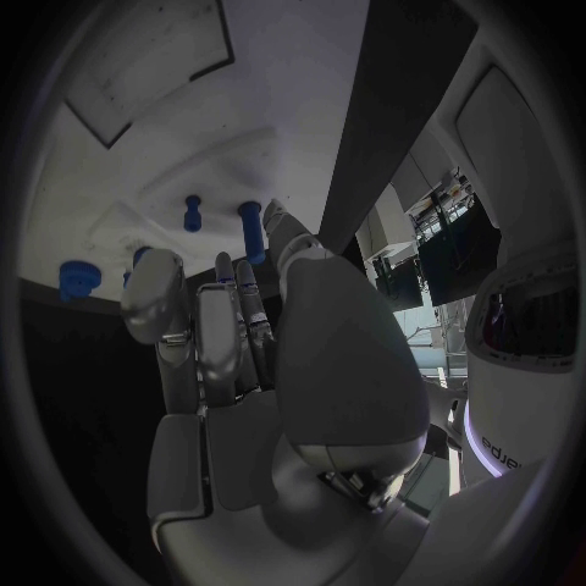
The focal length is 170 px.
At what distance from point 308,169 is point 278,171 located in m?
0.027

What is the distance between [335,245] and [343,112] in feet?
0.823

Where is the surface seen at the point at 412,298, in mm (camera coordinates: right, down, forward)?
(1106, 44, 1235)

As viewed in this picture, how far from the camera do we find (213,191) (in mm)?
108

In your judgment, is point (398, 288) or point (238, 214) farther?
point (398, 288)

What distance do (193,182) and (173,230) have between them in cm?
5.6

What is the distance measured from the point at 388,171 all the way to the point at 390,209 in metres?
1.473

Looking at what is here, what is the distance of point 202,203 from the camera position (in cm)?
11.4

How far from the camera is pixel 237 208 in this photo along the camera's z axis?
5.38 inches

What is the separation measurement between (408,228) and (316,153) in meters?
1.667

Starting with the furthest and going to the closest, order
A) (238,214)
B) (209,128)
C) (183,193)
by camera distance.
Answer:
(238,214), (183,193), (209,128)

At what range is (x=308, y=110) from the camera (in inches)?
3.05

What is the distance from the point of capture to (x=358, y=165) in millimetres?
134

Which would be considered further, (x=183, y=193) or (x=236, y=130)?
(x=183, y=193)

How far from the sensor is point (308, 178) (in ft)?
0.446

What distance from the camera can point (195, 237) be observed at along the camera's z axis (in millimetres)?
153

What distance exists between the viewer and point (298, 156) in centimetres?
11.0

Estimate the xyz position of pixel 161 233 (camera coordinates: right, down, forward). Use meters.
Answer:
(-0.121, -0.045, 0.124)

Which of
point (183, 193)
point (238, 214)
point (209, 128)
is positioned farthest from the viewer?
point (238, 214)

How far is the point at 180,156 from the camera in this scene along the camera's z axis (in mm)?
77

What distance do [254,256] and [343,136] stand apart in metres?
0.105

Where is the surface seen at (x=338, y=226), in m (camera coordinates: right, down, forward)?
(0.080, -0.085, 0.248)
